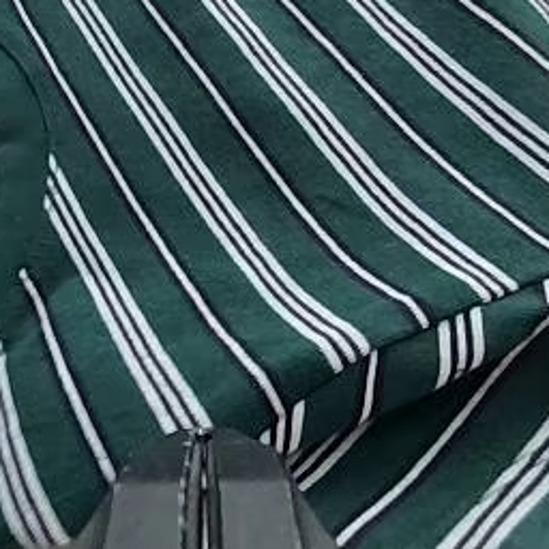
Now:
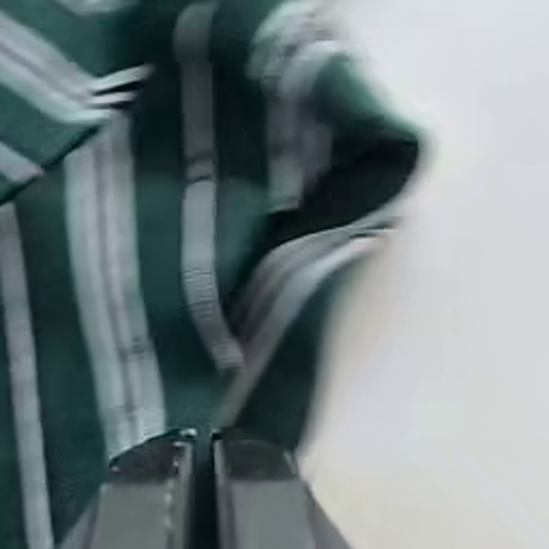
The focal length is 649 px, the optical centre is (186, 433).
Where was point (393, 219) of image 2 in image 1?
out of view
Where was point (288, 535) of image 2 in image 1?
on the gripper
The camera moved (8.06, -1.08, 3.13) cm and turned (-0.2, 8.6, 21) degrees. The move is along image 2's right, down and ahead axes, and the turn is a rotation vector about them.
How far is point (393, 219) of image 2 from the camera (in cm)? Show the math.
Same point in image 1: out of view, so can't triangulate
Depth by eye ≈ 12.1 cm
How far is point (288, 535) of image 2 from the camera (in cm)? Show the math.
Same point in image 1: it moves with the camera, so can't triangulate
Depth by eye ≈ 6.7 cm
